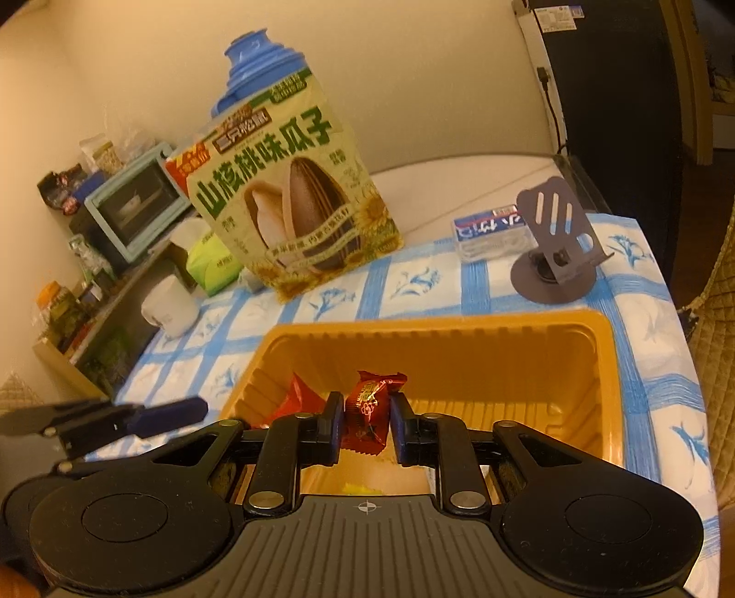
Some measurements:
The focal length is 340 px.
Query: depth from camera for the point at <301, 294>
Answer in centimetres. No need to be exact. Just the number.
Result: 46
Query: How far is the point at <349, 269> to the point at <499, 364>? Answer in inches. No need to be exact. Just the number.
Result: 11
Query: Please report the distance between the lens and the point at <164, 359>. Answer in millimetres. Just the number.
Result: 513
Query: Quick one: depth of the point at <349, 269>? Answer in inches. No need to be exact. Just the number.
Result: 18
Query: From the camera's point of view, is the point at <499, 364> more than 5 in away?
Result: Yes
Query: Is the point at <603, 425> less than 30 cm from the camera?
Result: Yes
